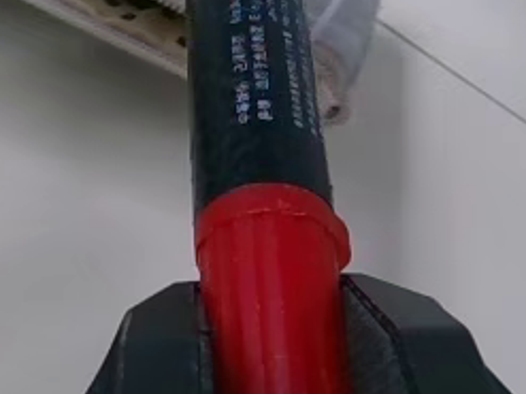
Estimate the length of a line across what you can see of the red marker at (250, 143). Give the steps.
Physical span ~ 1.7 cm
Endpoints: (191, 146), (323, 140)
Span in the image = sqrt((323 - 191)**2 + (146 - 140)**2) = 132 px
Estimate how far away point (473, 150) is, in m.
0.261
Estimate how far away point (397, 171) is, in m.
0.245
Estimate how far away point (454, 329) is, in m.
0.079
